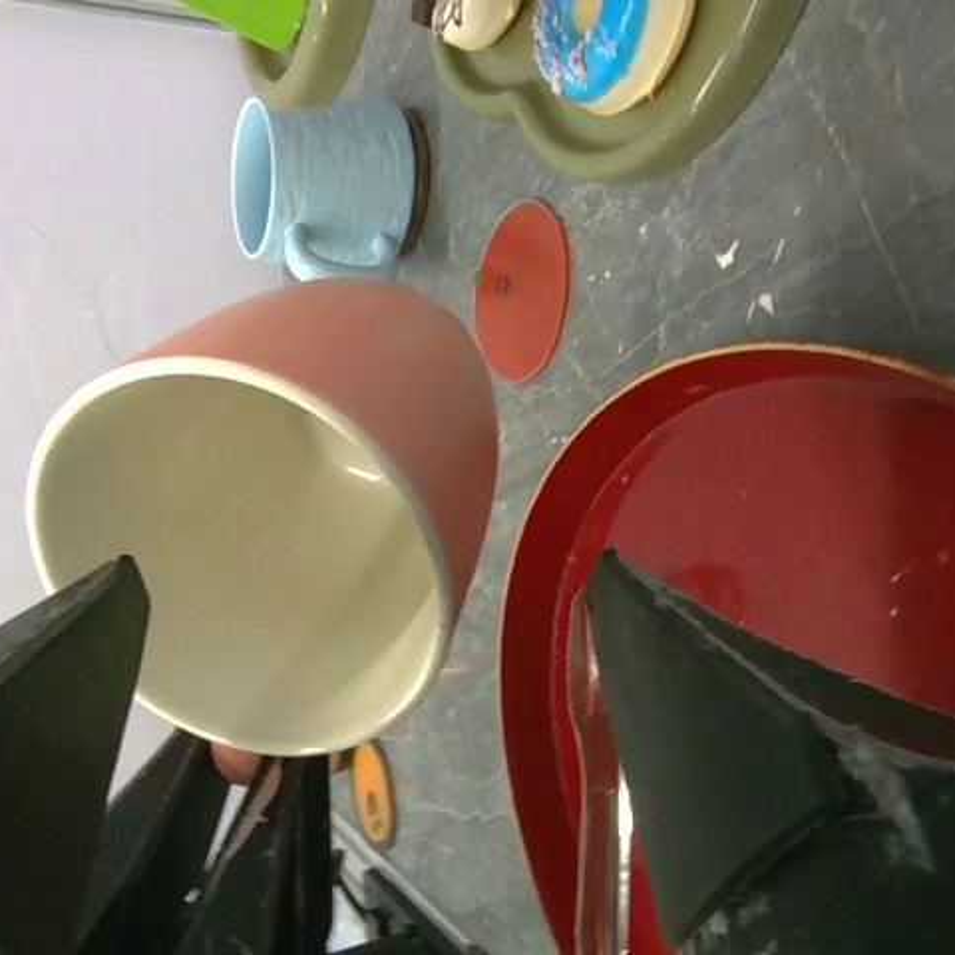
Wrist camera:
Is the target, the pink mug, left or right of where the fingers are? left
How far across, left or right, is the blue-iced donut from the jaws? [centimetres] right by 8.3
Which way is the red plate at (840,492), left or right of the gripper jaws? right
How much more must the gripper move forward for its fingers to be level with the blue-iced donut? [centimetres] Digits only. 22.5
